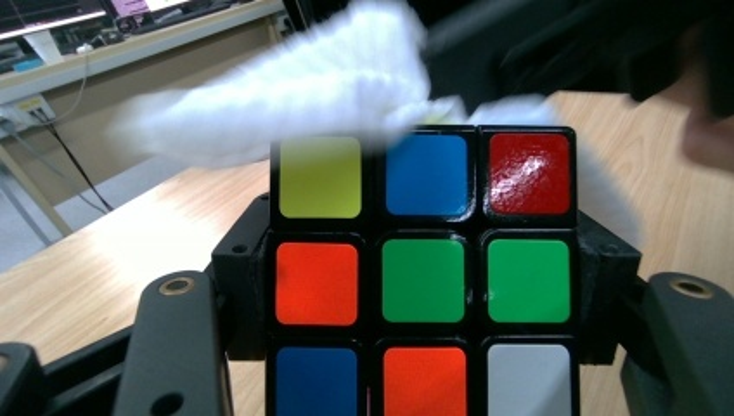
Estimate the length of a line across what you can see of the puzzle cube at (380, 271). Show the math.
True span ≈ 5.9 cm
Edge pixels: (267, 271), (577, 271)
Span in pixels = 577 - 267 = 310 px
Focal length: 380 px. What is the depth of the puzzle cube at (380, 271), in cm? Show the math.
Depth = focal length × true span / span in pixels = 380 × 5.9 / 310 = 7.2 cm
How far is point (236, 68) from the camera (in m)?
1.702
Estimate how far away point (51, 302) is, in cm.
32.5
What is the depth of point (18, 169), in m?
1.205
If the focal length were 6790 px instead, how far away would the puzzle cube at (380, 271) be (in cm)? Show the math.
Depth = focal length × true span / span in pixels = 6790 × 5.9 / 310 = 129.2 cm
